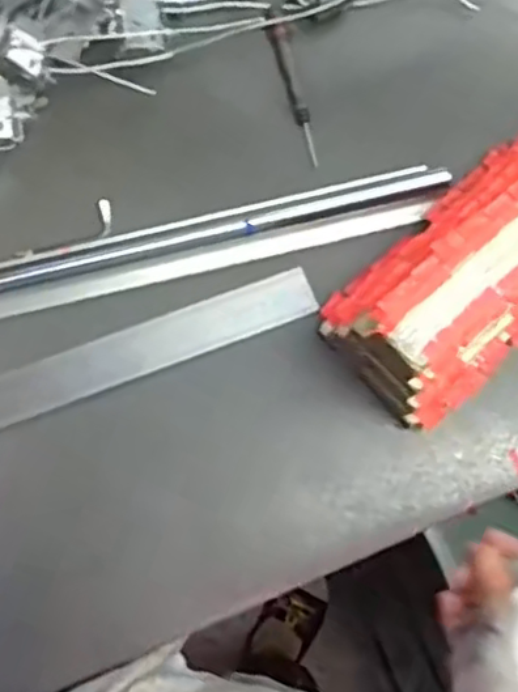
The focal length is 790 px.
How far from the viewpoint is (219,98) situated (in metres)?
0.64

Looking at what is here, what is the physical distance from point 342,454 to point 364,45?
0.39 m

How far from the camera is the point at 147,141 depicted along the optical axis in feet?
2.11

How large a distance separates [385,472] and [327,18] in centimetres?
37.8

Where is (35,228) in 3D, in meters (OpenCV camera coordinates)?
(-0.188, -0.100, 0.643)

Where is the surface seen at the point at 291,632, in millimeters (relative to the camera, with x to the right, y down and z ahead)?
(42, 428, 1230)

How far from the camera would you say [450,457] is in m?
0.59

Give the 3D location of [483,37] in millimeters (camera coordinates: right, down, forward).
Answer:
(200, -282, 726)

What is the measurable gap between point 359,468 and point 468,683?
0.16 m

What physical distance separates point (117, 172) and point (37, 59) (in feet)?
0.39

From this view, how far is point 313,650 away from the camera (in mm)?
1295

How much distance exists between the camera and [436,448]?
0.59m

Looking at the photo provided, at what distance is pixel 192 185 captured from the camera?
2.162ft

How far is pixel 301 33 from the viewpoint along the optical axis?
0.66m

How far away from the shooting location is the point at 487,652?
1.512ft

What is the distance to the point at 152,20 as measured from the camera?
581mm
